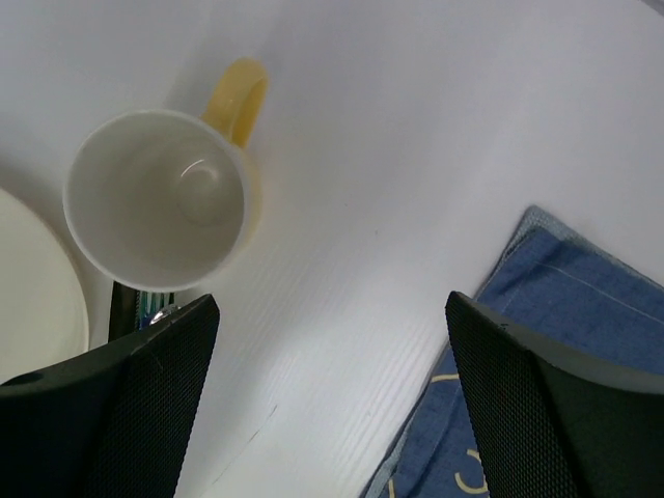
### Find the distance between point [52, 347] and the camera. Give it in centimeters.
approx. 28.0 cm

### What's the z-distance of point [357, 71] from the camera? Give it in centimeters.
approx. 26.6 cm

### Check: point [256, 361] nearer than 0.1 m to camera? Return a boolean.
false

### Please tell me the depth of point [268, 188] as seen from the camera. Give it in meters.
approx. 0.275 m

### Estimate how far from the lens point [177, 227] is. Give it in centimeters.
approx. 25.4 cm

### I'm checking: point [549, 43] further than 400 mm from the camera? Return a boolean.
false

